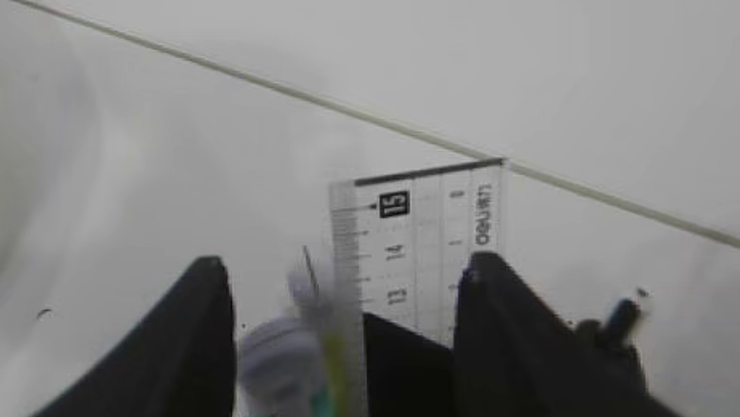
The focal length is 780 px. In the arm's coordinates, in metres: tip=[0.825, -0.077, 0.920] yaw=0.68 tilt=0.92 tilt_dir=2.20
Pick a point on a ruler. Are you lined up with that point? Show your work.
Ruler: pixel (418, 247)
Going straight down, the gripper lands at: (333, 305)
Offset right in the image ≈ 0.015 m
Offset up in the image ≈ 0.009 m
Image right, in the arm's axes = (cos(yaw), sin(yaw)) = (cos(0.68), sin(0.68)) = (0.778, 0.629)
Image up, in the arm's axes = (-sin(yaw), cos(yaw)) = (-0.629, 0.778)
Move = offset right * image right + offset up * image up = 0.015 * (0.778, 0.629) + 0.009 * (-0.629, 0.778) = (0.006, 0.016) m
Goal = tip + move = (0.825, -0.077) + (0.006, 0.016) = (0.831, -0.061) m
Distance to move = sqrt(0.006^2 + 0.016^2) = 0.017 m
Lined up (within 0.02 m)? 0.017 < 0.02, so yes
